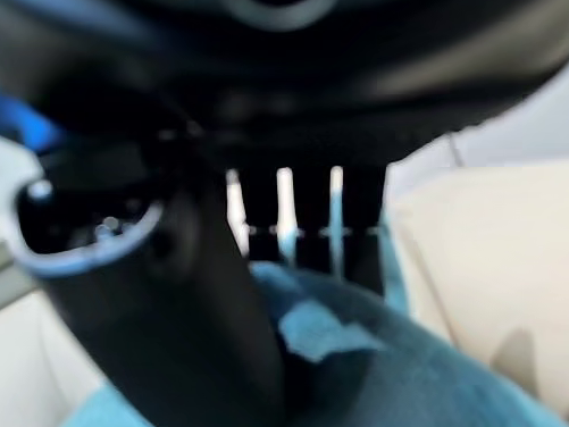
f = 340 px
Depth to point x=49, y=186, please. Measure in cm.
Approximately 7.1 centimeters.

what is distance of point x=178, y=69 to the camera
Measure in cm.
Approximately 4.9 centimeters.

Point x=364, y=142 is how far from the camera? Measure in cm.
Approximately 7.1 centimeters.

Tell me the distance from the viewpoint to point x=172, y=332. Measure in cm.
Approximately 6.9 centimeters.

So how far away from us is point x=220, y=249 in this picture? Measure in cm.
Approximately 7.5 centimeters.

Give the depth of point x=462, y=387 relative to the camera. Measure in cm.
Approximately 8.7 centimeters.

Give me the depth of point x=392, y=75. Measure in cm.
Approximately 5.3 centimeters.

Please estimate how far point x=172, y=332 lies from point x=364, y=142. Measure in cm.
Approximately 5.5 centimeters.

